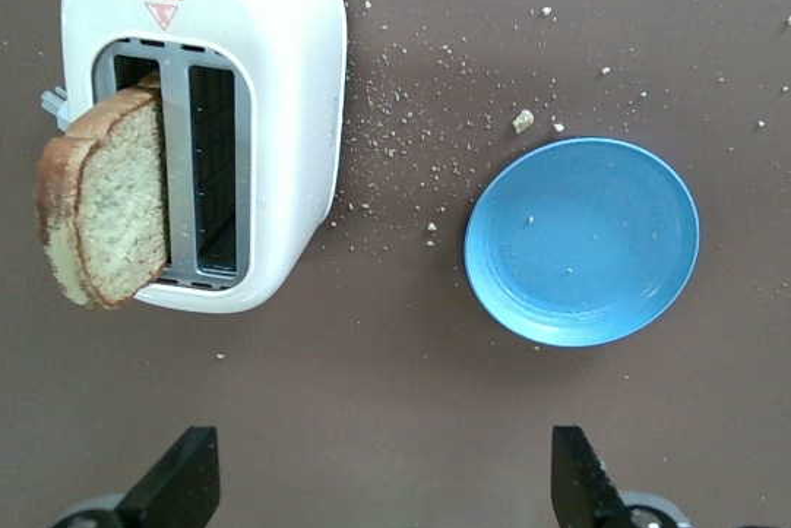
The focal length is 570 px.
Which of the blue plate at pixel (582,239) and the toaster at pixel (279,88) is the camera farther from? blue plate
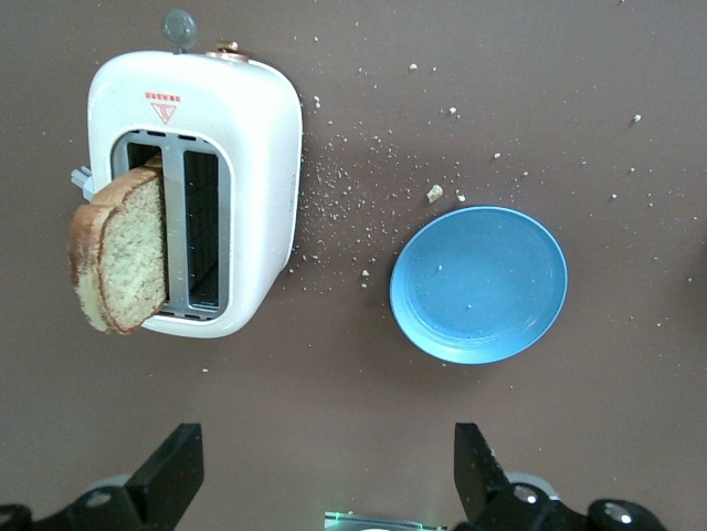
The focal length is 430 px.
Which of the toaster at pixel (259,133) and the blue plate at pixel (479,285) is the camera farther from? blue plate
